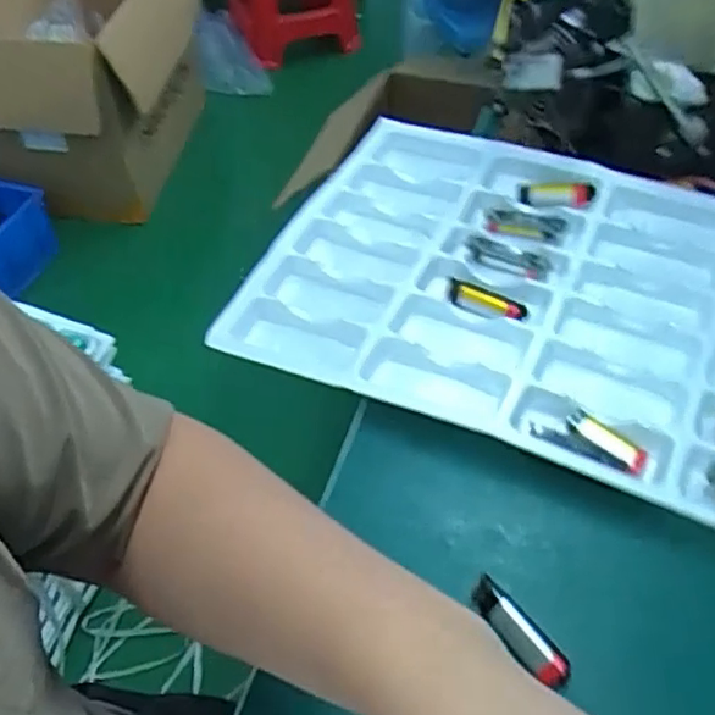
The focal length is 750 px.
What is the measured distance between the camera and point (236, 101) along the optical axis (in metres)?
2.555

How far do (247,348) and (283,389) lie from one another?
50 mm

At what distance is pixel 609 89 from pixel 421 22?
4.423 ft

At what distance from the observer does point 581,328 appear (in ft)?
1.872

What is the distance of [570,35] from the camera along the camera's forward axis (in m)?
0.652

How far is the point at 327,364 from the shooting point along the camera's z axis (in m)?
0.545

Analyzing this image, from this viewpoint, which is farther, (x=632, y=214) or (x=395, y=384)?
(x=632, y=214)

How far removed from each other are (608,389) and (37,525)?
14.99 inches

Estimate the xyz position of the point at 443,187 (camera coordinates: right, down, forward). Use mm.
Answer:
(80, -158, 695)

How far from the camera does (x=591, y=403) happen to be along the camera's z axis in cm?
51.6

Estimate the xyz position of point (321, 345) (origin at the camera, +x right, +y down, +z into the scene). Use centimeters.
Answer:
(-2.7, -0.9, 56.7)

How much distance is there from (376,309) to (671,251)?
0.856ft

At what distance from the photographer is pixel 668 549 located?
452mm

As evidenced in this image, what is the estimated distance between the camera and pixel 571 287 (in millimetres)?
586

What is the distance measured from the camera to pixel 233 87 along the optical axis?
2534 millimetres

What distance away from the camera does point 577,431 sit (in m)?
0.505

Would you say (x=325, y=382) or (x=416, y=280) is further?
(x=416, y=280)

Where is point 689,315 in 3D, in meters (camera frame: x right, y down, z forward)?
(0.260, -0.033, 0.587)

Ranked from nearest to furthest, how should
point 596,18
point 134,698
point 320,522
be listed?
point 320,522
point 134,698
point 596,18

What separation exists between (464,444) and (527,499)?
55mm

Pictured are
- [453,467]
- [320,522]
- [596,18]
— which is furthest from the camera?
[596,18]

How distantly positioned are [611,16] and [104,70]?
1.406m

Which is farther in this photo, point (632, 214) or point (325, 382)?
point (632, 214)
